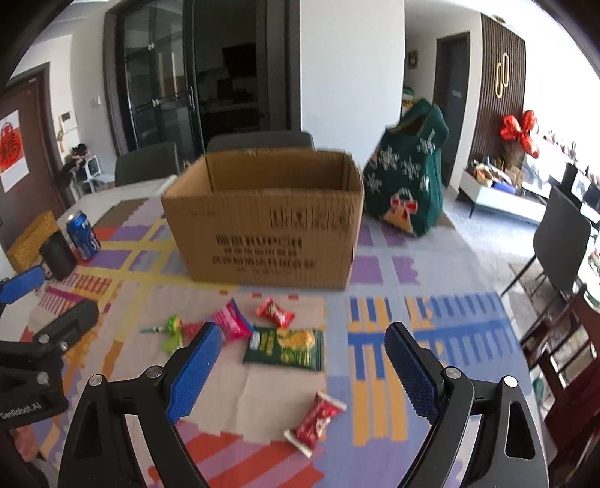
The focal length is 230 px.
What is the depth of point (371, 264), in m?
0.355
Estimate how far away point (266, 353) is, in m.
0.237
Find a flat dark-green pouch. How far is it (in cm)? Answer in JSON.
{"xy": [287, 347], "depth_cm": 24.3}
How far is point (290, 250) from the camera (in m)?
0.267
